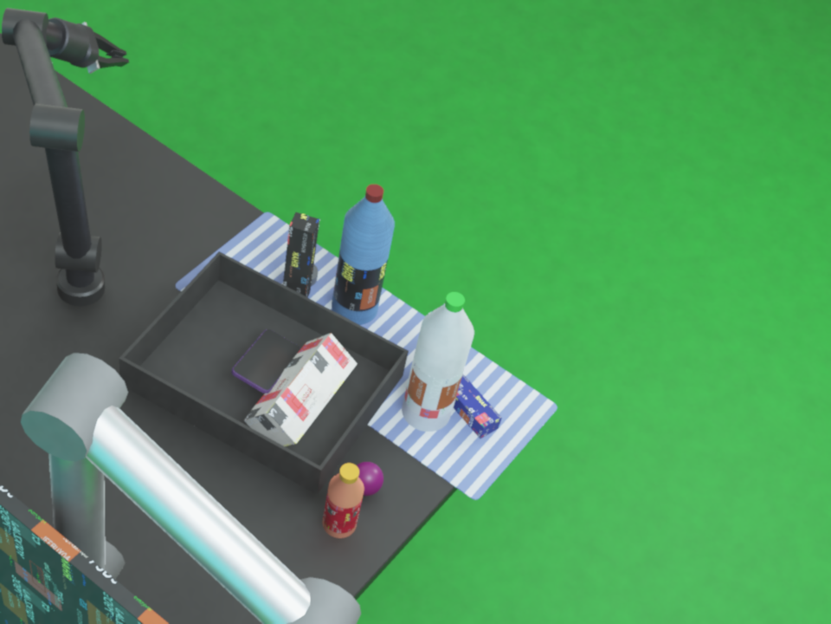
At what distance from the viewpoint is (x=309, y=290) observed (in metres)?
2.486

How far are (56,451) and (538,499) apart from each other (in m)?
1.730

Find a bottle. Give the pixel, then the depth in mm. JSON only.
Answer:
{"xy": [343, 502], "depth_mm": 2097}

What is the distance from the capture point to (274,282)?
7.899ft

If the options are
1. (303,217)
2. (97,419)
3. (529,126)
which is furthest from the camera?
(529,126)

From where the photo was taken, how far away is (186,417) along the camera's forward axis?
2.269 meters

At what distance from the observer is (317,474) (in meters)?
2.182

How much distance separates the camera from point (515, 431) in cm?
236.8

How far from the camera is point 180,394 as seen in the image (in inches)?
87.79

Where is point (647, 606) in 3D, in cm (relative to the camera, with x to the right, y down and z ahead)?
(52.4, 66.5, 301.3)

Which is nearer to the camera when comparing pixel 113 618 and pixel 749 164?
pixel 113 618

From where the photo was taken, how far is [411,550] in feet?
9.894

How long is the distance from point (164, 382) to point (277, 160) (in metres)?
1.608

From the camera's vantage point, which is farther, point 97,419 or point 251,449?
point 251,449

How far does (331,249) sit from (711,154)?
4.123 ft

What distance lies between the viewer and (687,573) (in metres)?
3.084

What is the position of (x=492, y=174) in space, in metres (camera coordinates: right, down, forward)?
(0.221, -0.396, 3.837)

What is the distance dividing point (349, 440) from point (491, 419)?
25.8 cm
